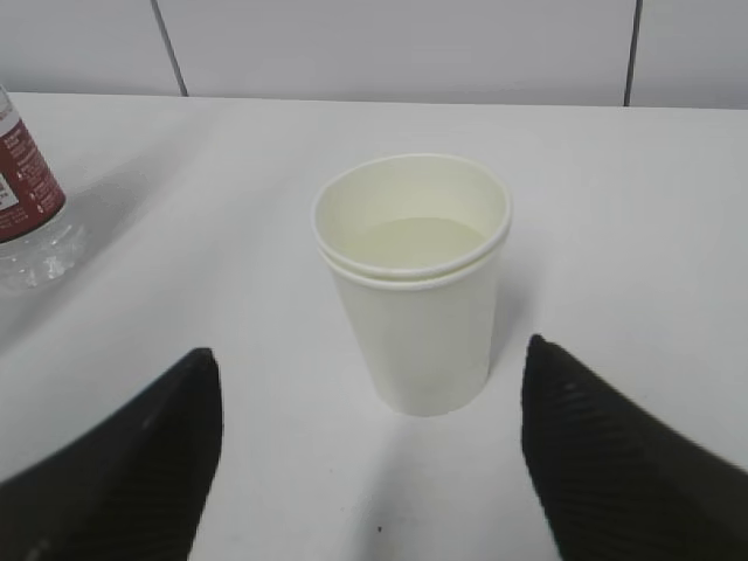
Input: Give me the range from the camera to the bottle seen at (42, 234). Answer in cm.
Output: about 34.9 centimeters
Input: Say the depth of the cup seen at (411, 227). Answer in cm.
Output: about 25.5 centimeters
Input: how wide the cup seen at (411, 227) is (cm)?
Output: about 6.1 centimeters
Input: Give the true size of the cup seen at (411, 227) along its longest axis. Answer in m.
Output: about 0.106 meters
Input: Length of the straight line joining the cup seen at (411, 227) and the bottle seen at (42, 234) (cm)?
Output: about 23.7 centimeters
